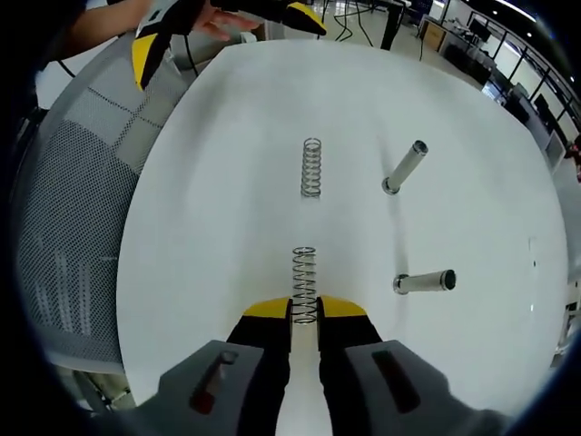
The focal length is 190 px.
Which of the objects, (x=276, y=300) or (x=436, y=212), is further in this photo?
(x=436, y=212)

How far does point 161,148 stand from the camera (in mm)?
179

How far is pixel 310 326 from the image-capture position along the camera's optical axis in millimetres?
118

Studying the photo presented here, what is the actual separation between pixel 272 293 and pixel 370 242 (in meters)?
0.083

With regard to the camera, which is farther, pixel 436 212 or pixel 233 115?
pixel 233 115

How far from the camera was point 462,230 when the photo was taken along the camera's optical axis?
14.1 centimetres

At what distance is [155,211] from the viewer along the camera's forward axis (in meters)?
0.150

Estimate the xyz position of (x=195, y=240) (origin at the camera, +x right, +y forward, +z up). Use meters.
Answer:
(-0.084, 0.140, -0.021)

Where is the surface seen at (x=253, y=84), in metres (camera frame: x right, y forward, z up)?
(-0.062, 0.217, 0.181)

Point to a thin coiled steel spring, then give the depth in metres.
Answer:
(303,267), 0.133 metres

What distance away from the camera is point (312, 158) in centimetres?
16.3

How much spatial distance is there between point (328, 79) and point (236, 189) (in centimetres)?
20.3

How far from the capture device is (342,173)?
161 millimetres

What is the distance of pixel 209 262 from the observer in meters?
0.134

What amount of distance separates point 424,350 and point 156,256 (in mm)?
246

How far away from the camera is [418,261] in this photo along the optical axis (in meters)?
0.133

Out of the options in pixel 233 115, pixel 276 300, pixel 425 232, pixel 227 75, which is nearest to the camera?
pixel 276 300

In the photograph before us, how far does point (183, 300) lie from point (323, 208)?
0.136m
